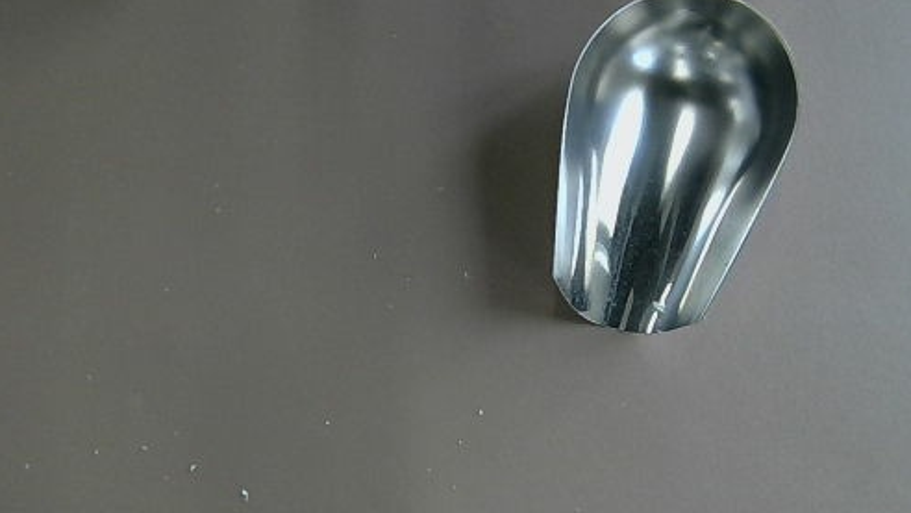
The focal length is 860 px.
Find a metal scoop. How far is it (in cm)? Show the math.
Pixel: (684, 87)
Edges: (575, 71), (797, 103)
Span in pixels = √((797 - 575)² + (103 - 71)²) = 224 px
Physical span ≈ 9.3 cm
Distance from the camera = focal length × physical span / span in pixels = 860 × 9.3 / 224 = 35.7 cm
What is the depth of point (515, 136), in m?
0.401
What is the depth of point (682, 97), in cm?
37.6
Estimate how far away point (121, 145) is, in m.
0.406
